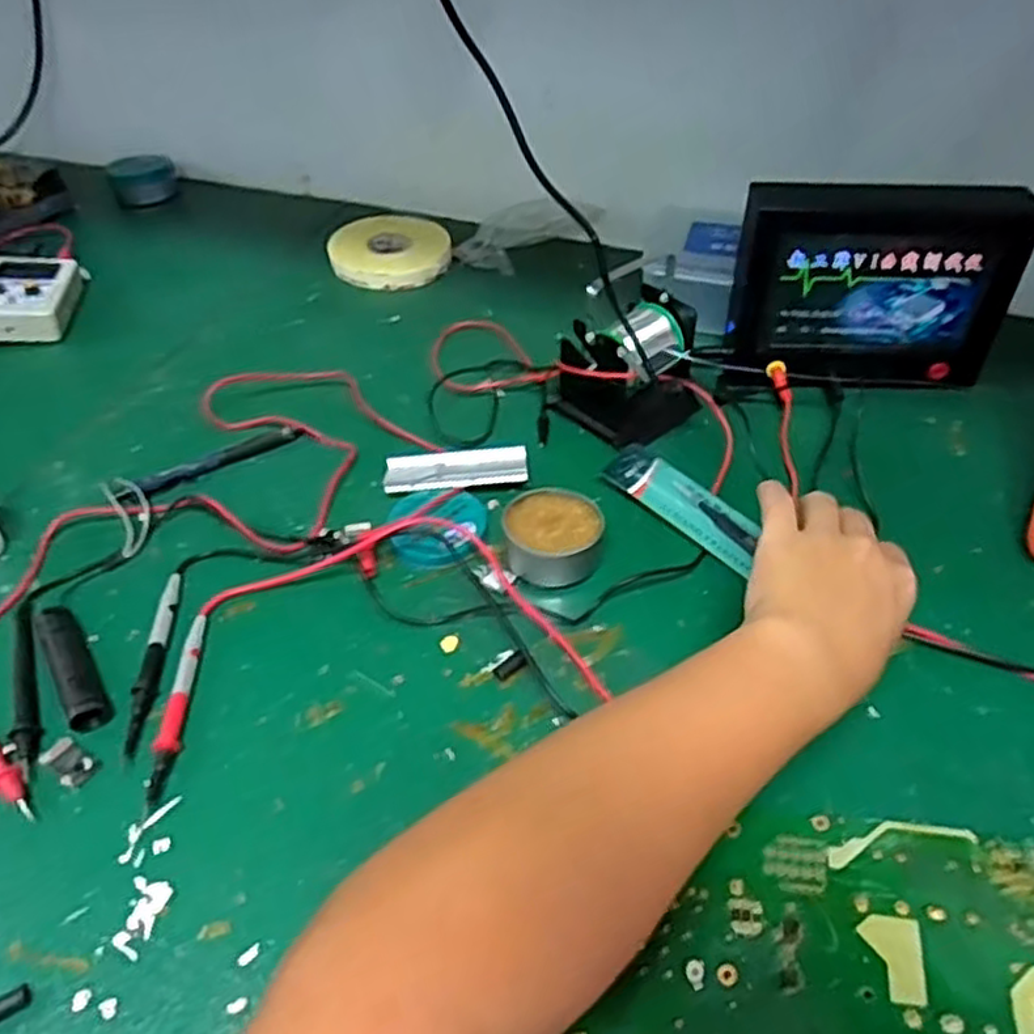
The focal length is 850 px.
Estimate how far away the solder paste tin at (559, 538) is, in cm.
54.8
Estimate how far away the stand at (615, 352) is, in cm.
63.7
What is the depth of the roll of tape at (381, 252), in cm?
82.1
